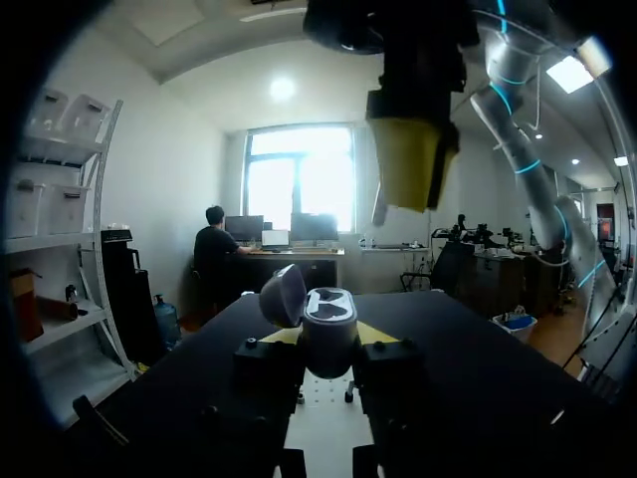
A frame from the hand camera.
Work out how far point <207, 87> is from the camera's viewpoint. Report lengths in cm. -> Maybe 151.1 cm.
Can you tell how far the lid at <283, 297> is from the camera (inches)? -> Depth: 3.7 in.
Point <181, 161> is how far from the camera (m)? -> Around 1.799 m.
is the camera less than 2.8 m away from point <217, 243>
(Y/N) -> Y.
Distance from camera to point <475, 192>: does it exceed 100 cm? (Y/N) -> Y.
